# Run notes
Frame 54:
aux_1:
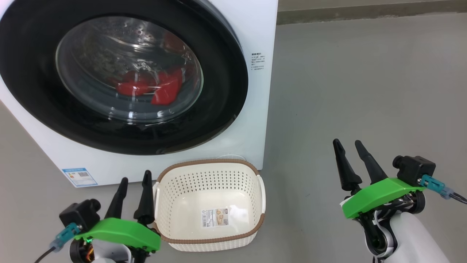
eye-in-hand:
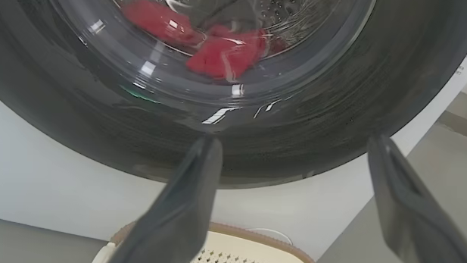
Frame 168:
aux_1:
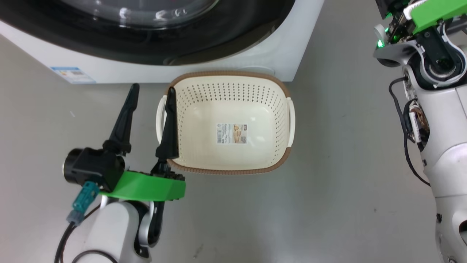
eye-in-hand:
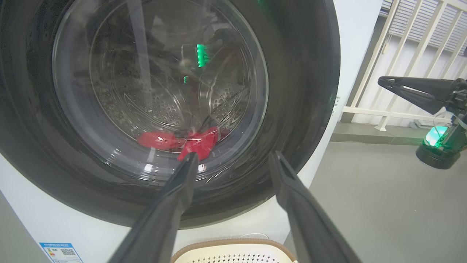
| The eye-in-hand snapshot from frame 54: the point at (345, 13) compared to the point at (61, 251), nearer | the point at (345, 13) |
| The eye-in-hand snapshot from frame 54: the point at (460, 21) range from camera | 0.285 metres |
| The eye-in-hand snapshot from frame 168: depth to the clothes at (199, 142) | 0.368 metres |
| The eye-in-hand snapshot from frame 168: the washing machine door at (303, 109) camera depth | 0.268 metres |
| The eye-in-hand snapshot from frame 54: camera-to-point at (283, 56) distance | 0.413 metres |
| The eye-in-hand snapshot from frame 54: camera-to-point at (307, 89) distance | 0.382 metres |
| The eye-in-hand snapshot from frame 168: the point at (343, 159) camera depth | 1.037 metres |
